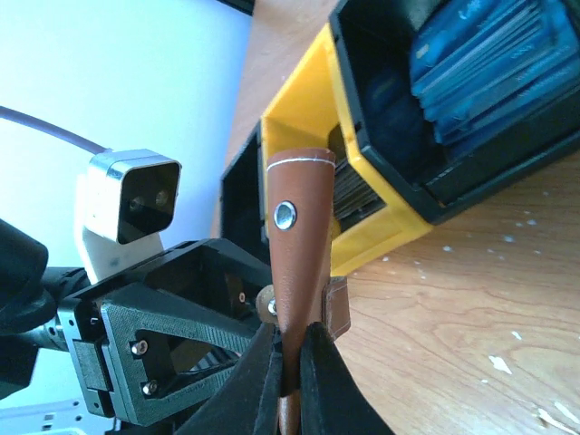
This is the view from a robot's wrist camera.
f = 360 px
Between the spot at x=572, y=156 and the spot at x=24, y=171, the one more in the foreground is the spot at x=572, y=156.
The image puts the spot at x=88, y=56 at a depth of 67.5 cm.
Relative to the camera, the spot at x=410, y=320 sits at a depth of 25.7 cm.
Of the pair the spot at x=486, y=352 and the spot at x=456, y=238, the one farther out is the spot at x=456, y=238.
From the viewpoint of this photo, the spot at x=29, y=347 is 24.5 cm away.
